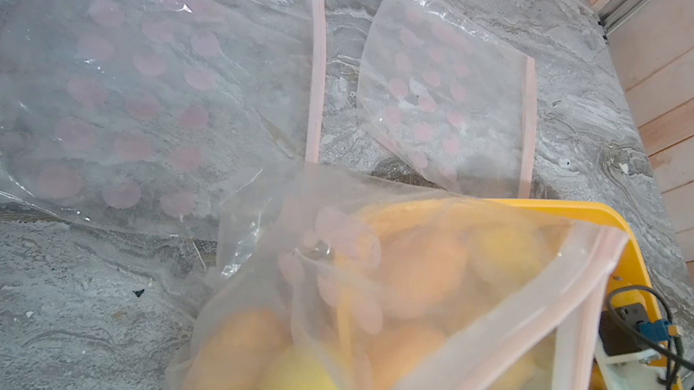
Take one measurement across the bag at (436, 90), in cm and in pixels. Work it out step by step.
Actual size ≈ 24.5 cm
Edge pixels: (365, 45), (534, 153)
Apparent size = sqrt((534 - 365)^2 + (153 - 45)^2) = 201 px
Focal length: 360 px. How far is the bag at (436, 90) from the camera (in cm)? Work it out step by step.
Depth = focal length * actual size / apparent size = 360 * 24.5 / 201 = 43.9 cm
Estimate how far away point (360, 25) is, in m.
0.414
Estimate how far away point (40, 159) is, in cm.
26.4
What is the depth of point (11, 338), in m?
0.232
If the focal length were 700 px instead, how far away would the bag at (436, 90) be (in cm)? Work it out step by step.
Depth = focal length * actual size / apparent size = 700 * 24.5 / 201 = 85.3 cm
